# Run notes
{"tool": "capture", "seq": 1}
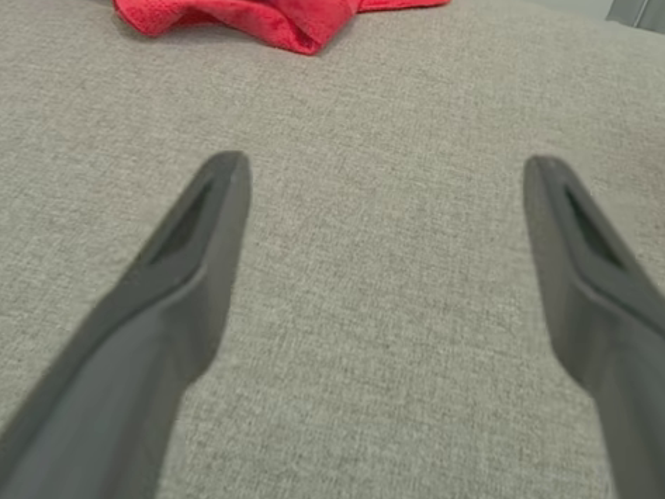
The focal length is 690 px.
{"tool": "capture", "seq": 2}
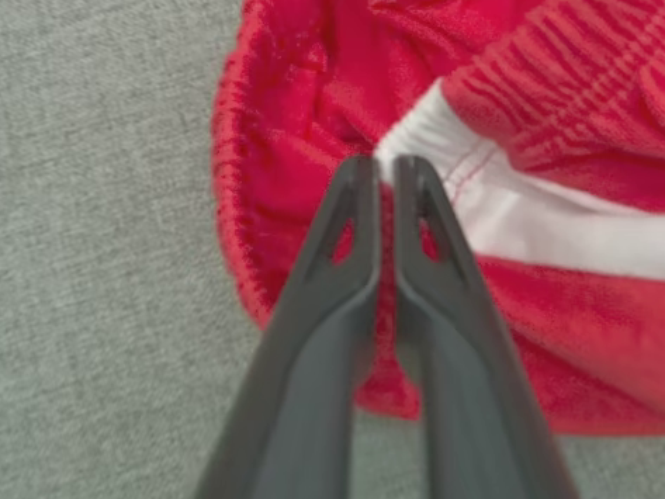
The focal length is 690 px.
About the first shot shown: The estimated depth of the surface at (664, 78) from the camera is 36 cm.
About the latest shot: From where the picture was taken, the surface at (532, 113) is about 10 cm away.
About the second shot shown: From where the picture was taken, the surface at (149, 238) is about 14 cm away.
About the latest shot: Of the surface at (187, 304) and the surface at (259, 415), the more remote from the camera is the surface at (187, 304).
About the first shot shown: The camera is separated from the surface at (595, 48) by 38 cm.
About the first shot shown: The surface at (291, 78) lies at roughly 31 cm from the camera.
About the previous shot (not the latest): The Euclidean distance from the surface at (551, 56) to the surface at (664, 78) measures 6 cm.
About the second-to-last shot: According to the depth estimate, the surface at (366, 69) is 32 cm from the camera.
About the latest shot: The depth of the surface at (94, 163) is 14 cm.
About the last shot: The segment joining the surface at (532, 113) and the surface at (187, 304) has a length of 7 cm.
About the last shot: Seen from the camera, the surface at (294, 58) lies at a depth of 13 cm.
